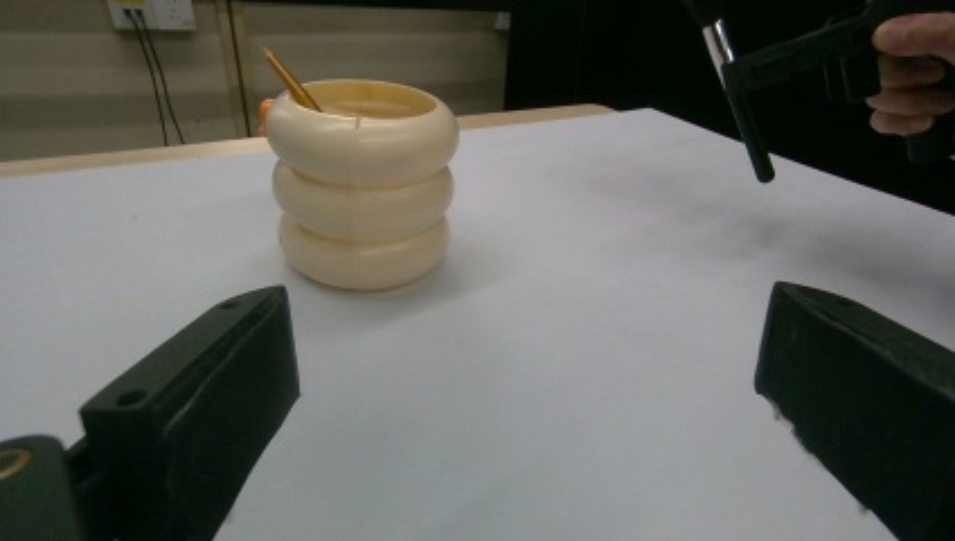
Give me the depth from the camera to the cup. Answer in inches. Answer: 9.4 in
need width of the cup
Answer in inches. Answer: 3.8 in
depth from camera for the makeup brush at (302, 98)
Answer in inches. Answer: 10.0 in
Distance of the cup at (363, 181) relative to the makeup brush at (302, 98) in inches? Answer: 2.4 in
